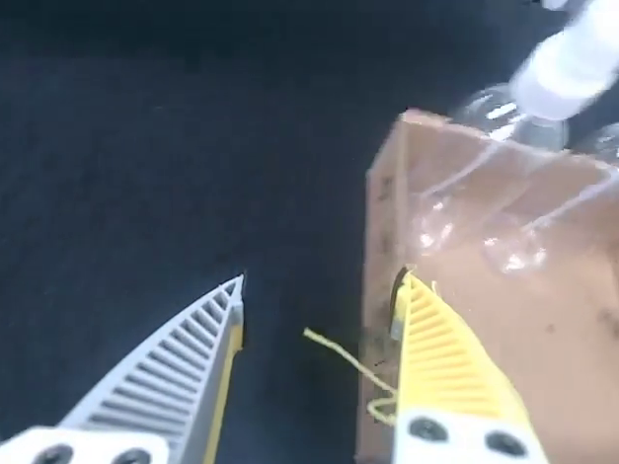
camera depth of the surface at column 250, row 83 = 269 millimeters
greater camera distance (the surface at column 288, row 84, the surface at column 393, row 17) = the surface at column 393, row 17
the surface at column 542, row 388 → the surface at column 288, row 84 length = 215 millimeters
the surface at column 414, row 42 z distance from camera = 317 millimeters
the surface at column 100, row 167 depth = 224 millimeters
